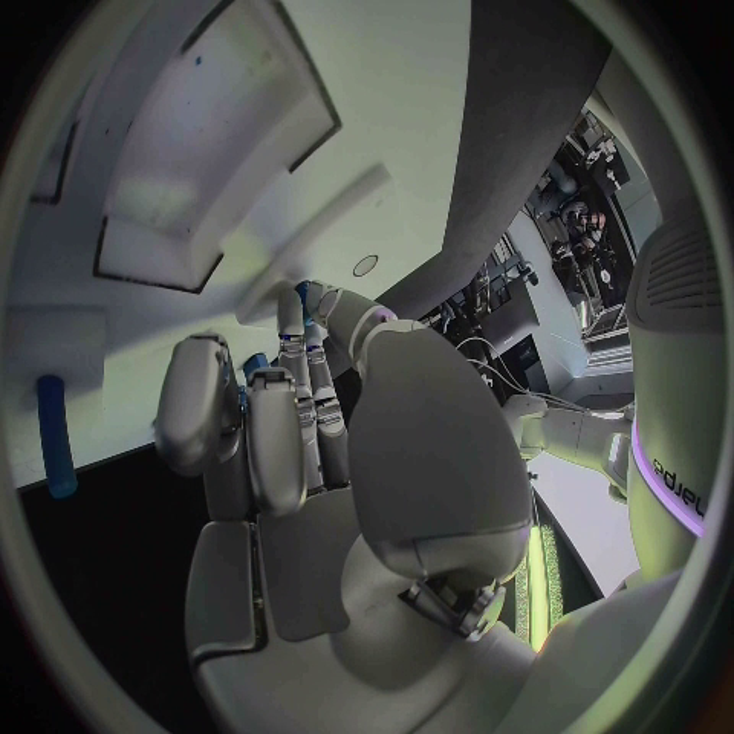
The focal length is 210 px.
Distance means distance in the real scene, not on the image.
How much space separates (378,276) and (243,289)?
0.403 ft

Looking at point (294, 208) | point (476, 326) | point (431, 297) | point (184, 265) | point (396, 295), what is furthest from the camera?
point (476, 326)

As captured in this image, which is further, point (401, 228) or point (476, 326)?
point (476, 326)

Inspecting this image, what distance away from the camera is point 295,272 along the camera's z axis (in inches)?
4.45

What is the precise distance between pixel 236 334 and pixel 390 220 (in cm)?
12.4

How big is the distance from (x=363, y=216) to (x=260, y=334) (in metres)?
0.105

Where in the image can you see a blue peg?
(58,436)

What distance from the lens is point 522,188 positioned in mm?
168

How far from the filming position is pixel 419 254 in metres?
0.205

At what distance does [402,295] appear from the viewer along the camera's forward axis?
1.059ft

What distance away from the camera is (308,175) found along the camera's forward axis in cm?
6.8

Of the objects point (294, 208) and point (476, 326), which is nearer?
point (294, 208)

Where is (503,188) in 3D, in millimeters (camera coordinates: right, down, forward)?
(154, -153, 158)

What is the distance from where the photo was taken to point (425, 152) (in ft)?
0.276

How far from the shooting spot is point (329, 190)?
0.081 m

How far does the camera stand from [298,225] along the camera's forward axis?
8.9 centimetres

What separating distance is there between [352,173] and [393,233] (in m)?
0.064

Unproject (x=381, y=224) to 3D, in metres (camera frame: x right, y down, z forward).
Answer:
(0.013, -0.072, 0.117)
